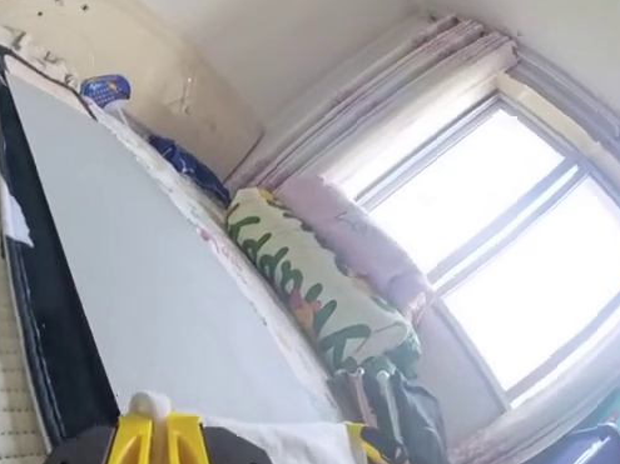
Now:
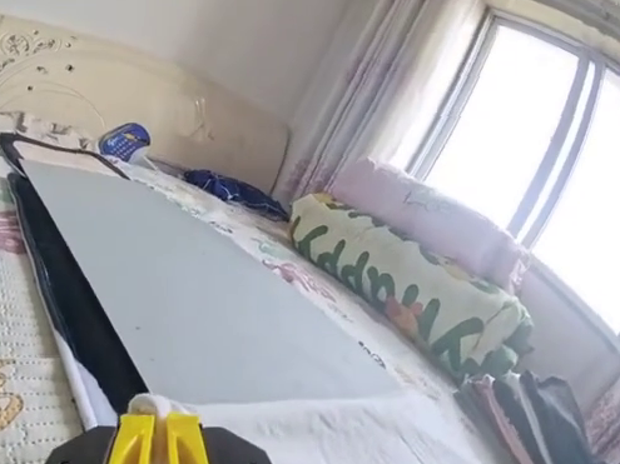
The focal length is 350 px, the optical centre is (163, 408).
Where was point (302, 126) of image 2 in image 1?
[275, 132]
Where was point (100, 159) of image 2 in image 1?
[78, 97]
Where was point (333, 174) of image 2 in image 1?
[286, 180]
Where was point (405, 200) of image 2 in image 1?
[337, 216]
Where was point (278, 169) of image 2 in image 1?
[239, 161]
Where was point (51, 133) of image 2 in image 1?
[42, 59]
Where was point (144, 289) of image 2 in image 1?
[76, 185]
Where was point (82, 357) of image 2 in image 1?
[13, 196]
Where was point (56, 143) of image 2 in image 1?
[43, 69]
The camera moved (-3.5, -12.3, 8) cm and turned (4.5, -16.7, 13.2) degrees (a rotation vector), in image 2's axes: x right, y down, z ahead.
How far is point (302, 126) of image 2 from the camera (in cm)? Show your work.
Match in image 1: (275, 132)
Lens distortion: too large to triangulate
Depth by eye ≈ 185.3 cm
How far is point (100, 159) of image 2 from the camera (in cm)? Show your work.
Match in image 1: (78, 97)
Lens distortion: too large to triangulate
Depth by eye ≈ 130.2 cm
